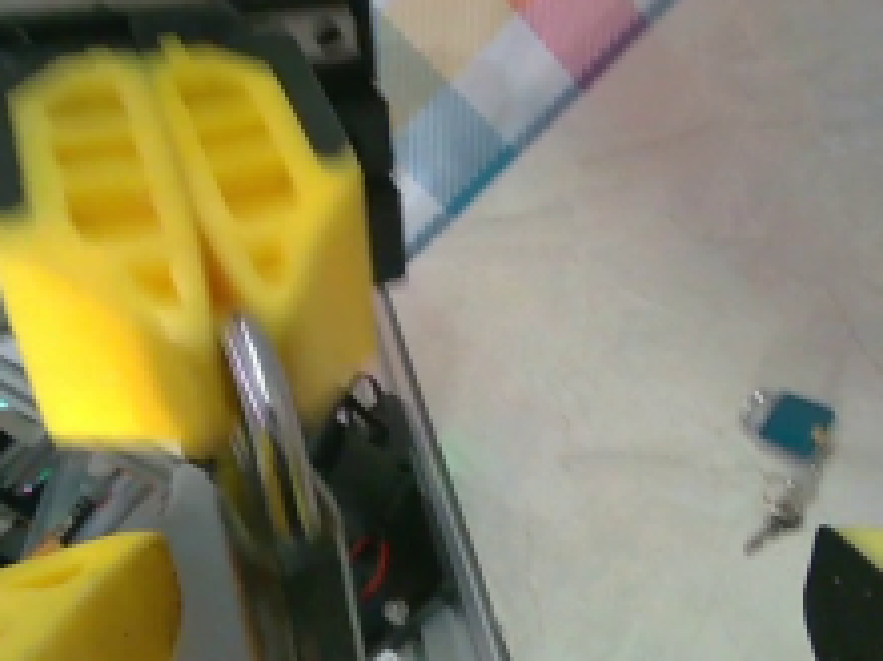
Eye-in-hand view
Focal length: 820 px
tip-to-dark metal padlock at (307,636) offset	2.0 cm left, 0.1 cm down, 0.8 cm back
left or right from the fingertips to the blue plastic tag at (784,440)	right
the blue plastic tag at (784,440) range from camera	35.2 cm
